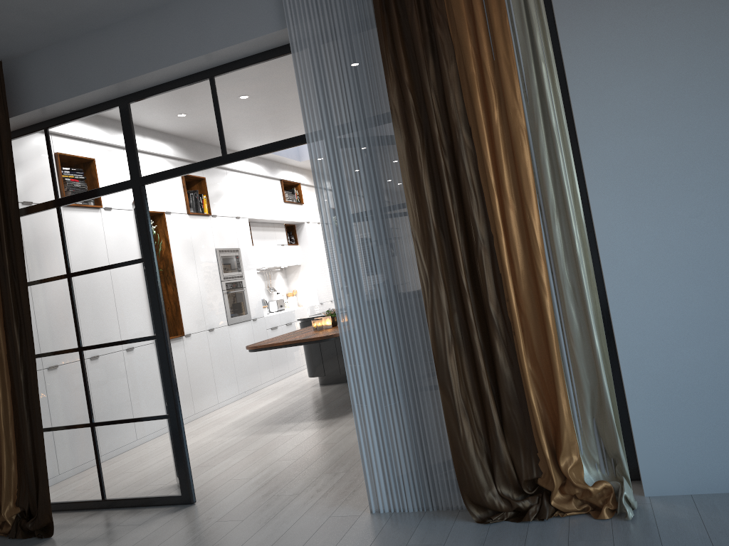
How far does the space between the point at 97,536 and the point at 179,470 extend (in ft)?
1.92

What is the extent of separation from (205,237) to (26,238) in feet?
11.6

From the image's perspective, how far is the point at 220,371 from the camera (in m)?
7.76

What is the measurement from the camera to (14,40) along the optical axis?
3920 millimetres

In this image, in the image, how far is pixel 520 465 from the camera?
9.88ft

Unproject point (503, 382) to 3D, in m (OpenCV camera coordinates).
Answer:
(0.67, 0.61, 3.05)

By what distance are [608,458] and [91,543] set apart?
9.53 feet

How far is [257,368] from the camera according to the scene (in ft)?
28.2

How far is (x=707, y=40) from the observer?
2856 millimetres

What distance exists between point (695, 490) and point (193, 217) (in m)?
6.30

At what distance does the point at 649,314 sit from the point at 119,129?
11.1ft

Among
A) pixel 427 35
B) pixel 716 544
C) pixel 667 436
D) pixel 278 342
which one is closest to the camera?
pixel 716 544

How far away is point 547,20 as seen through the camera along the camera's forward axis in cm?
328

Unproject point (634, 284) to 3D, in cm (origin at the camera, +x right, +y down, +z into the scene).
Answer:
(128, 13, 298)

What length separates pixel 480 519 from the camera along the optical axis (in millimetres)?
3025

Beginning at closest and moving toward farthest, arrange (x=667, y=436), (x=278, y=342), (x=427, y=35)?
(x=667, y=436), (x=427, y=35), (x=278, y=342)

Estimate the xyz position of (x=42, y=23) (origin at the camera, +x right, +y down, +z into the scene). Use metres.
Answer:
(-1.92, -1.39, 3.77)

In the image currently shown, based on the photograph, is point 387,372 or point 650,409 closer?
point 650,409

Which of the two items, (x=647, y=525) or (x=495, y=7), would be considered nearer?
(x=647, y=525)

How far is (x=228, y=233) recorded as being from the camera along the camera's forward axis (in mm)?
8519

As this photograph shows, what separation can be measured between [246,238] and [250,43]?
546 centimetres

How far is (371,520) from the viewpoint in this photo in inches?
129

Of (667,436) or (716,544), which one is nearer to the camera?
(716,544)
